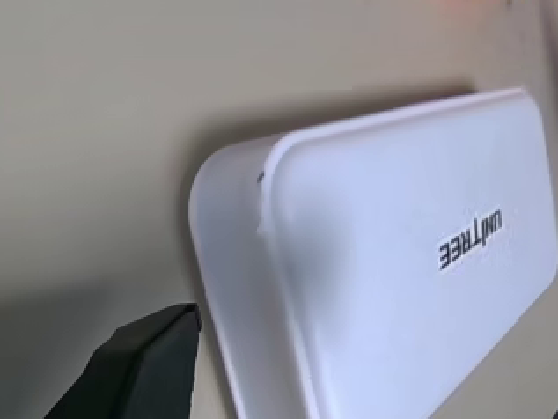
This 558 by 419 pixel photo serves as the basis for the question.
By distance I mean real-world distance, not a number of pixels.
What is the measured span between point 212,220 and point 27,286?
0.149 ft

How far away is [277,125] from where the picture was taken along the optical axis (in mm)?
194

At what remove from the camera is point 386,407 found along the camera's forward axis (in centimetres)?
17.8

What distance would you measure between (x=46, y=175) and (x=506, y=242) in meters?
0.182

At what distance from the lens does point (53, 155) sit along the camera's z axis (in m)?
0.135

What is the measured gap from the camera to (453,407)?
0.257 m

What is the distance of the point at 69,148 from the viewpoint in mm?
138

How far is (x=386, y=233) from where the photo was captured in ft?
0.608

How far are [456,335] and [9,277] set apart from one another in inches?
5.53

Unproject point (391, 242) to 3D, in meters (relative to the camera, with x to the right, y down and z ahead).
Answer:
(0.031, 0.009, 0.188)

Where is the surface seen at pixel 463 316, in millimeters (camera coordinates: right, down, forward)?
(61, 35, 223)

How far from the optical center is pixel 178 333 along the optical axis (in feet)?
0.368

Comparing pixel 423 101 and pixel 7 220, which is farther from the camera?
pixel 423 101

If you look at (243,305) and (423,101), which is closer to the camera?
(243,305)

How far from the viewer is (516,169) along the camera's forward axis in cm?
27.5

